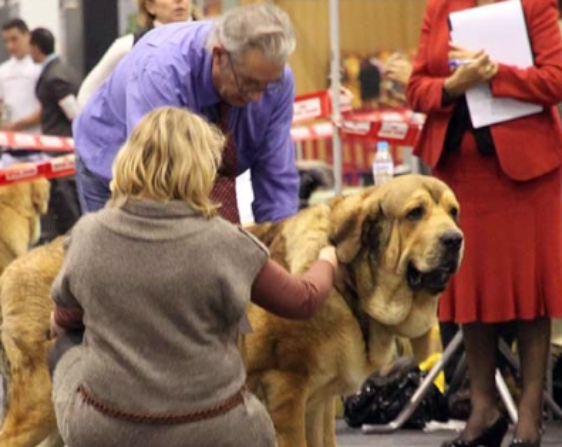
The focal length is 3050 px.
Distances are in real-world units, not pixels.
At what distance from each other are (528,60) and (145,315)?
374 cm

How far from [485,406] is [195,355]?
3648 mm

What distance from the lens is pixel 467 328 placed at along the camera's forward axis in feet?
38.0

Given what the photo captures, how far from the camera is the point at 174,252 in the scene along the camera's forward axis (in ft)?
26.1

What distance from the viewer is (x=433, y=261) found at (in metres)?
9.01

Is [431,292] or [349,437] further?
[349,437]

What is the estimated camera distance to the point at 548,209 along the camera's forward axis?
11.4m

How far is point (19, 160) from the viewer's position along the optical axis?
19.4 meters

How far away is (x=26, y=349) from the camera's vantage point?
8.75 meters

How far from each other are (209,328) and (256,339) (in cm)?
86

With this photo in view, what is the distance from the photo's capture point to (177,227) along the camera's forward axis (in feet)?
26.1

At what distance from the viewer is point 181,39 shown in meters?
8.58

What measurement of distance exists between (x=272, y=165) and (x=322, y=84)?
21.1 meters

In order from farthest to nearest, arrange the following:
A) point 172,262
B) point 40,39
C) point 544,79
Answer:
1. point 40,39
2. point 544,79
3. point 172,262

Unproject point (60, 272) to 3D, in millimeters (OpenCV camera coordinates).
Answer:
(-590, 131, 8161)

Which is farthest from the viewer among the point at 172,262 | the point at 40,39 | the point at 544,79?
the point at 40,39

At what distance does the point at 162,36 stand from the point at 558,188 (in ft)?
9.95

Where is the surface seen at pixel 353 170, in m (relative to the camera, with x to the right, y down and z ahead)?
(0.56, -0.41, 23.74)

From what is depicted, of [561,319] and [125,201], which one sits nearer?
[125,201]

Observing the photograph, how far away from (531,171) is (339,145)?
3.07m

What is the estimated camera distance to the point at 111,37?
28.2 meters

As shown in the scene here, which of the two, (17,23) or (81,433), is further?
(17,23)

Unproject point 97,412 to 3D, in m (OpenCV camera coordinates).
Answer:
(-0.49, 0.50, 8.09)
